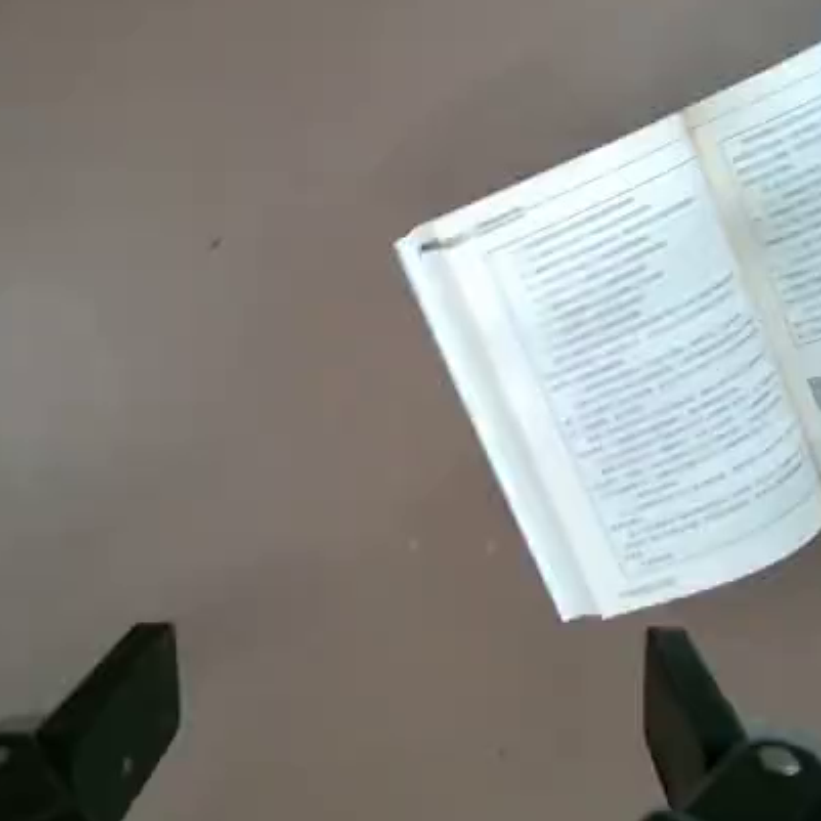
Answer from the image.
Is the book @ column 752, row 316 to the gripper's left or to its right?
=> Right.
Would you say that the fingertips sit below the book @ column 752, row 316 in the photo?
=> Yes.
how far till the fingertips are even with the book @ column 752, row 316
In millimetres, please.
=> Roughly 274 mm.
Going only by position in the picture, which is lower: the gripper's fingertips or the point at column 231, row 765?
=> The point at column 231, row 765.
